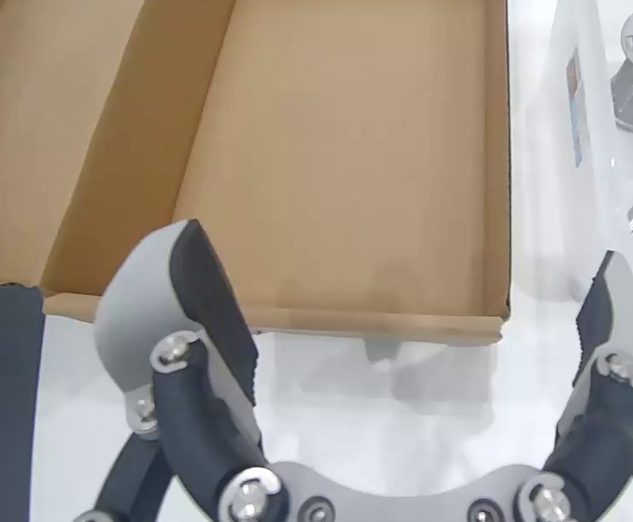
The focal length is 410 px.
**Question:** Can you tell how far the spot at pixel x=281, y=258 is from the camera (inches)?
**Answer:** 10.3 inches.

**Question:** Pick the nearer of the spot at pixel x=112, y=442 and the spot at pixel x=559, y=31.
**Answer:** The spot at pixel x=559, y=31.

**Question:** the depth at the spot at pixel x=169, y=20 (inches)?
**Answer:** 10.8 inches.

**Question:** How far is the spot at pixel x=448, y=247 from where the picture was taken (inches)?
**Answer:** 9.2 inches.

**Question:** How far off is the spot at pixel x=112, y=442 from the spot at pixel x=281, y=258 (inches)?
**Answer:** 5.7 inches.

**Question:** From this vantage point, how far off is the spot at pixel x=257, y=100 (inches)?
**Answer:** 11.7 inches.

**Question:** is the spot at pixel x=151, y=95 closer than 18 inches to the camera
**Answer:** Yes.

